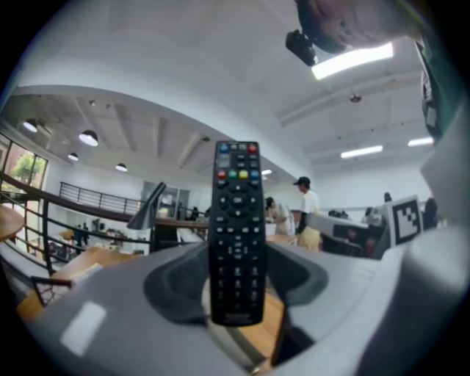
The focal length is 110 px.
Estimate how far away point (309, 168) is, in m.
3.504
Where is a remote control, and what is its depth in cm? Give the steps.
Location: (237, 239)
Edge pixels: (208, 234), (264, 233)
Span in the image = √((264 − 208)² + (234 − 233)²) = 56 px
Physical span ≈ 4.9 cm
Depth = focal length × physical span ÷ span in the image = 110 × 4.9 ÷ 56 = 9.6 cm
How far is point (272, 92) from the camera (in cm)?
182.4
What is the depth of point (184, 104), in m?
1.034
